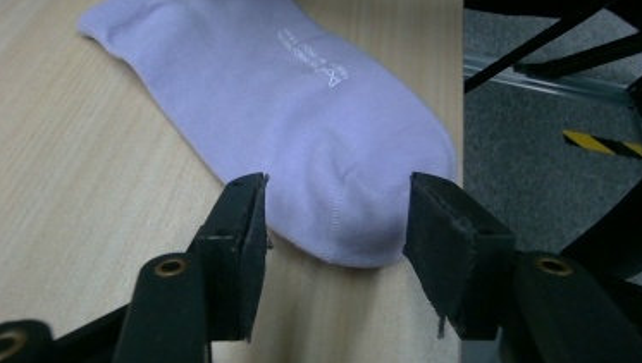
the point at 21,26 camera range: 15.5 centimetres.
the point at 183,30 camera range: 15.2 centimetres.
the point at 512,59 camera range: 42.8 centimetres.
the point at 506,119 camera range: 102.6 centimetres.
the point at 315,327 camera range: 11.2 centimetres.
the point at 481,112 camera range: 102.4 centimetres.
